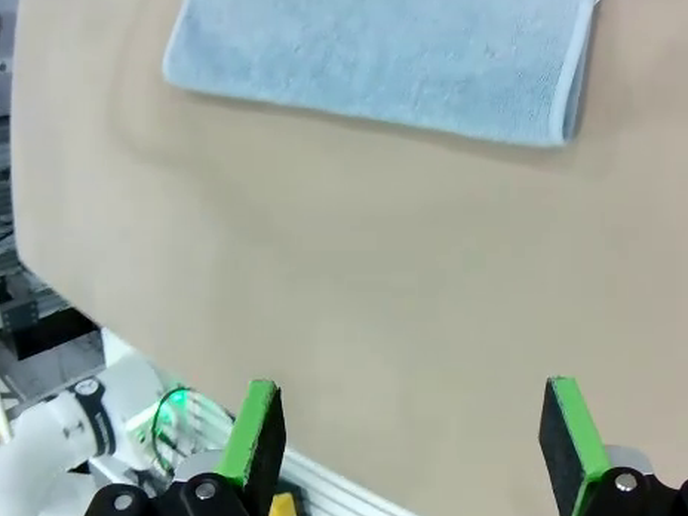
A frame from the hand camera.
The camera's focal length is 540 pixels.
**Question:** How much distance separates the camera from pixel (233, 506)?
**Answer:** Pixel (233, 506) sits about 9.3 centimetres away.

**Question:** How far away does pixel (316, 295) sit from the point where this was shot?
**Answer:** Pixel (316, 295) sits about 41.6 centimetres away.

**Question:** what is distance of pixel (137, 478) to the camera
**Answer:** It's roughly 94.7 centimetres from the lens.

